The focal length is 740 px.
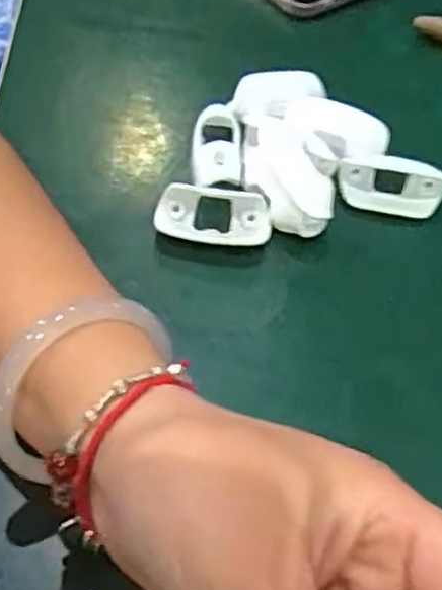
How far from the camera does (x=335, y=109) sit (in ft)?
1.239

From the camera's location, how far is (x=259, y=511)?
0.186m

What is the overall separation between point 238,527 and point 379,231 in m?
0.217

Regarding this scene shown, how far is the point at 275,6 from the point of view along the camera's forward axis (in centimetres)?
47.0

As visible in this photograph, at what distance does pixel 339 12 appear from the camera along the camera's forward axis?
0.466 metres

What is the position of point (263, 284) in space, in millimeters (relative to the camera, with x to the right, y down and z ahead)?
(19, -5, 343)

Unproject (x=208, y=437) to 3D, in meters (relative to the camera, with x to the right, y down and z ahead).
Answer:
(-0.004, 0.038, 0.202)

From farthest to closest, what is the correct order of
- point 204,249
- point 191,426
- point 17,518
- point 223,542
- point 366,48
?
point 366,48 → point 204,249 → point 17,518 → point 191,426 → point 223,542

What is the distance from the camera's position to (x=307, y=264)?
1.155 feet

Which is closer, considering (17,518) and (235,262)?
(17,518)

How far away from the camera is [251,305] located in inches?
13.26

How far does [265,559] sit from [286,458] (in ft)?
0.088

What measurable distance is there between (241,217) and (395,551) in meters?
0.198

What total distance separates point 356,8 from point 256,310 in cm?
24.7

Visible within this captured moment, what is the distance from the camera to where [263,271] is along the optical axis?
345 mm

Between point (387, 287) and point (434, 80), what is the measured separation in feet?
0.525

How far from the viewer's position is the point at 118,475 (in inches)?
8.08

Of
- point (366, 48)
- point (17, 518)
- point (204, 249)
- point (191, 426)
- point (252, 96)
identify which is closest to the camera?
point (191, 426)

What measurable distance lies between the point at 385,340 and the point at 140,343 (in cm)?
13.4

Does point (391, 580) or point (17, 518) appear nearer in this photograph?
point (391, 580)

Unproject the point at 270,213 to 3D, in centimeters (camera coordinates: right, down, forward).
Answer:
(2.3, -3.9, 35.0)

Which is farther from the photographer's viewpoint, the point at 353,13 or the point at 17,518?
the point at 353,13

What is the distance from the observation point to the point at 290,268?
0.348 m
